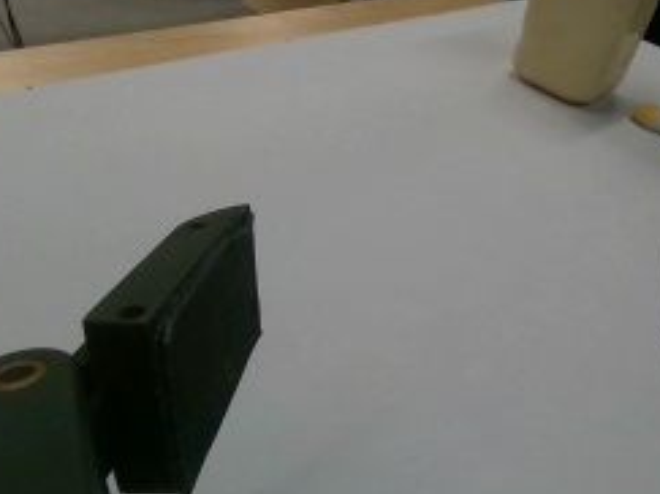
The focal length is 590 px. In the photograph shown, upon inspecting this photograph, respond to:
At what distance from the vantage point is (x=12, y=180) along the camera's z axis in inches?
12.50

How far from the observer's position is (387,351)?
0.26 m

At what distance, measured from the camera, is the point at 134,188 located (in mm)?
324

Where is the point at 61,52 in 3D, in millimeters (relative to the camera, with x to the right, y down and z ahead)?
(-201, -147, 471)

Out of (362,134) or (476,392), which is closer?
(476,392)

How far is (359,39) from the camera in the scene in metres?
0.51

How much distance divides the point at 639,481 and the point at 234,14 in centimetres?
237.4

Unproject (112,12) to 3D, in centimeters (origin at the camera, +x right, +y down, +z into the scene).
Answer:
(-76.5, -84.1, 219.8)

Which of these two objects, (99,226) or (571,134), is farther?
(571,134)

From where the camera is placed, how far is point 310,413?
228mm

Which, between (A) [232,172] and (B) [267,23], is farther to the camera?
(B) [267,23]

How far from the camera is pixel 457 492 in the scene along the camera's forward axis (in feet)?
0.68

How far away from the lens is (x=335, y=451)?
21.6 cm

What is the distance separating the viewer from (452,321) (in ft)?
0.89

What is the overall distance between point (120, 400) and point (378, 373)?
0.18m

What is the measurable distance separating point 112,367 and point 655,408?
247mm

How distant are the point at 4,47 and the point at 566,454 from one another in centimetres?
211.7

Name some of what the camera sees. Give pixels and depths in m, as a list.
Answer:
- cup (588, 20): 0.426 m
